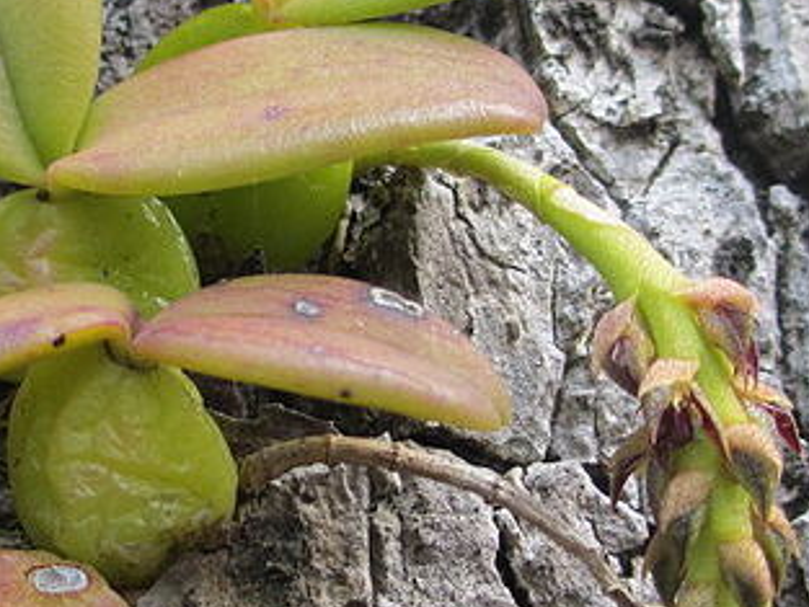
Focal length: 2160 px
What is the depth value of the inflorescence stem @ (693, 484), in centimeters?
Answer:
about 14.7 centimeters
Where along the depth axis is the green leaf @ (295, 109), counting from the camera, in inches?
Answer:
about 5.8 inches
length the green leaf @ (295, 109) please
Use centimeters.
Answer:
about 3.3 centimeters
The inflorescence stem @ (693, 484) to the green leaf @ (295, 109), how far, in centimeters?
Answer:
about 3.7 centimeters
